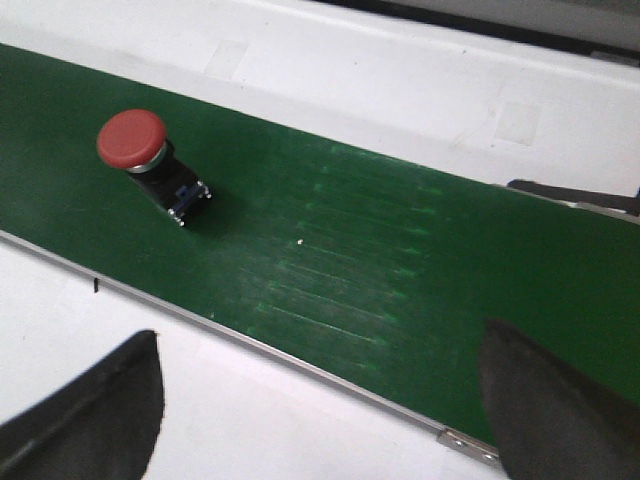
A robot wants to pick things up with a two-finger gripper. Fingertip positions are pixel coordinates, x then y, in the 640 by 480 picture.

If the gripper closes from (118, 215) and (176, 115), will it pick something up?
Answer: Yes

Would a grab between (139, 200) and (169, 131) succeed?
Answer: Yes

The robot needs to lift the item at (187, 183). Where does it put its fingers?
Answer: [[109, 195], [194, 135]]

